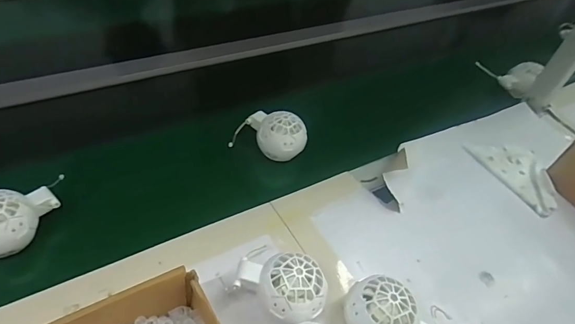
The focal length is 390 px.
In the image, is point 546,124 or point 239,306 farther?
point 546,124

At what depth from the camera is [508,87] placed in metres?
0.70

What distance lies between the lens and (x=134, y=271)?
37.3 centimetres

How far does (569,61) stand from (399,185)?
362 millimetres

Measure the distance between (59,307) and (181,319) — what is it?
11.4 centimetres

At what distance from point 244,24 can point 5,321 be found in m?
0.93

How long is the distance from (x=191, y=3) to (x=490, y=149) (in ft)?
2.73

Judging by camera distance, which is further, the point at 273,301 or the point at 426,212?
the point at 426,212

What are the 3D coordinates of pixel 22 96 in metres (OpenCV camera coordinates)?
(-0.590, -0.144, 0.818)

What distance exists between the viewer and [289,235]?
0.43 m

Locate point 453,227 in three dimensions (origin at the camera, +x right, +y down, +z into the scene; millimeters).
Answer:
(191, 75, 475)

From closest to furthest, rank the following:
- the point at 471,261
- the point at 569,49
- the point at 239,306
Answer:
the point at 239,306
the point at 471,261
the point at 569,49

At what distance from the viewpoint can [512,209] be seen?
510mm

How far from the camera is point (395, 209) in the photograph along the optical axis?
1.580 feet

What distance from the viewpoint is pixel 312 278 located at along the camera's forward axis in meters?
0.34

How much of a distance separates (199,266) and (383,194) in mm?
234

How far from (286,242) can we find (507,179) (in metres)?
0.33

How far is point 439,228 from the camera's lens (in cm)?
47.1

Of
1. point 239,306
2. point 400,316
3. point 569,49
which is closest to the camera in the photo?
point 400,316

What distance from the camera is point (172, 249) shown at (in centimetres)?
39.1

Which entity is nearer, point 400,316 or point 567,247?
point 400,316

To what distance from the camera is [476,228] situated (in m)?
0.48

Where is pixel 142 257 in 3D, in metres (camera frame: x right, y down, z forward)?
(-0.144, 0.094, 0.379)
